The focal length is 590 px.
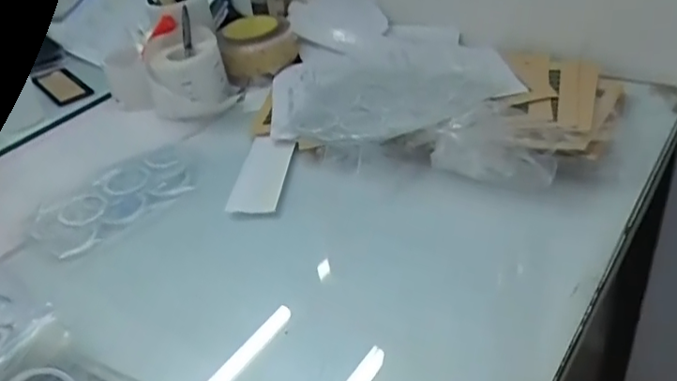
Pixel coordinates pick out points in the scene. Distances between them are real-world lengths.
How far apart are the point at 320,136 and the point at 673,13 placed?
0.35 m

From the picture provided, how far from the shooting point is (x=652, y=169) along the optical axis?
552 millimetres

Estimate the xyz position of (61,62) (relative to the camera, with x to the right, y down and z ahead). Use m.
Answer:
(-0.487, -0.225, 1.042)

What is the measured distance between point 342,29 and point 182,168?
0.41 m

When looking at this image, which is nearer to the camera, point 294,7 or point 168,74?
point 168,74

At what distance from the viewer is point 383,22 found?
2.885 ft

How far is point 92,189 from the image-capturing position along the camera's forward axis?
0.67m

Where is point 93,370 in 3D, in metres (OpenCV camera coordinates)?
(-0.189, 0.138, 0.457)

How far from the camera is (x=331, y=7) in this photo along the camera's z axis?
37.39 inches

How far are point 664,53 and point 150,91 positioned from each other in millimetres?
622

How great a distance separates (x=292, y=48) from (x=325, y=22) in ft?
0.38

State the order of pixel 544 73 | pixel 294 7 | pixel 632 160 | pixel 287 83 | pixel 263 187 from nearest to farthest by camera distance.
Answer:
pixel 632 160 → pixel 263 187 → pixel 544 73 → pixel 287 83 → pixel 294 7

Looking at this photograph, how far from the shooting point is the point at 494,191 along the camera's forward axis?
56.7 cm

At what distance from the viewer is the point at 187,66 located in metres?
0.78

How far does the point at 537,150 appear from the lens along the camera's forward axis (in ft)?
1.81

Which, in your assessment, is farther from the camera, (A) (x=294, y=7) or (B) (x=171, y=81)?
(A) (x=294, y=7)

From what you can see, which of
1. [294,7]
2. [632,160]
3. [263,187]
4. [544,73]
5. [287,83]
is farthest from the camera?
[294,7]

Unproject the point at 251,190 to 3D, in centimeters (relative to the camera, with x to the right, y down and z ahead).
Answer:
(-9.0, 0.0, 61.3)

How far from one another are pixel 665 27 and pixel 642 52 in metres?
0.05

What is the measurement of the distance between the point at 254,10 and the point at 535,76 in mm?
504

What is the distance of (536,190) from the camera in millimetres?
541

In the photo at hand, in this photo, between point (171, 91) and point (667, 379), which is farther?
point (667, 379)

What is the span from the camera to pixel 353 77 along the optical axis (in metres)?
0.78
